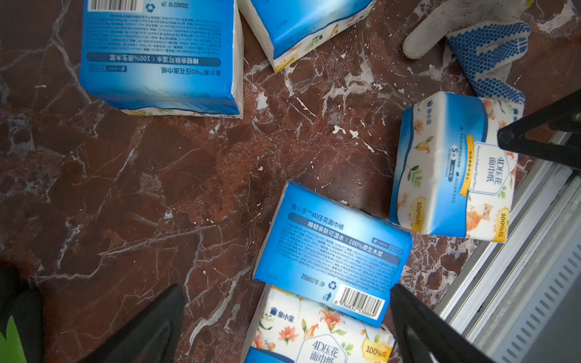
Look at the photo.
the dotted glove at (490, 53) behind the surface at (208, 24) (depth) (cm): 6.8
more remote of the surface at (239, 90) and the surface at (245, 50): surface at (245, 50)
more distant: the surface at (323, 65) or the surface at (459, 168): surface at (323, 65)
closer: the surface at (282, 289) or the surface at (346, 42): surface at (282, 289)
real distance the surface at (239, 90) to the dotted glove at (490, 53) (cm): 30.5
